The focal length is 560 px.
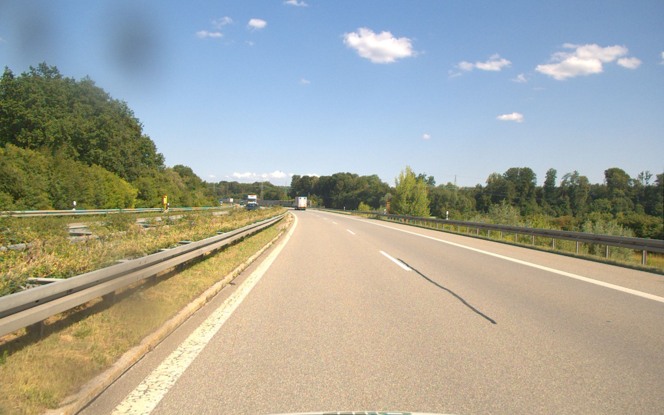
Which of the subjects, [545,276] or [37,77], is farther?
[37,77]

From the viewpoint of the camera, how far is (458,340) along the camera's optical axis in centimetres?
643

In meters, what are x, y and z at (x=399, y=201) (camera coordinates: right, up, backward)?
(7.49, 0.36, -67.41)

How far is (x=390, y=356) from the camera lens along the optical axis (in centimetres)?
582

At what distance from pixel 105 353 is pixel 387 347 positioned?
2858 mm

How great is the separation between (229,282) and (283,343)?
5.00 meters

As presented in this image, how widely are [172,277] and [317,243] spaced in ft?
43.6

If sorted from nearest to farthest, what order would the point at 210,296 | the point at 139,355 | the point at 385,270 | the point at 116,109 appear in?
the point at 139,355, the point at 210,296, the point at 385,270, the point at 116,109

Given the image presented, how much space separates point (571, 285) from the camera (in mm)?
11031

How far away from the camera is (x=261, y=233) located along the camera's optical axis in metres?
26.6

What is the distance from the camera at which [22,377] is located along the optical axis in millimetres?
4296

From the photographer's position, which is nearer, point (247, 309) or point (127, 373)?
point (127, 373)

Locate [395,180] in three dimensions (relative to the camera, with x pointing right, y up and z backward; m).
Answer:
(7.23, 2.79, -69.19)

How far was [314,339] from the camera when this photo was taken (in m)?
6.44

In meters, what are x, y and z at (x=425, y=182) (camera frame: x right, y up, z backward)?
(10.77, 2.53, -67.98)

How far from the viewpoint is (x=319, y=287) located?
10567mm

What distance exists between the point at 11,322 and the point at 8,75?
6193 centimetres

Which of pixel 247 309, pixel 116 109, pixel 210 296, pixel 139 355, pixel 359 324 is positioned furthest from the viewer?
pixel 116 109

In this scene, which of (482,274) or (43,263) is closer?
(43,263)

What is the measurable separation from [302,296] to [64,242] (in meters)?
3.83

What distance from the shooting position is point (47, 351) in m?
5.01

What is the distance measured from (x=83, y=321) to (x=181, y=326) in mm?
1164

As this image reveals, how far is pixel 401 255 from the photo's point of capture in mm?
17686
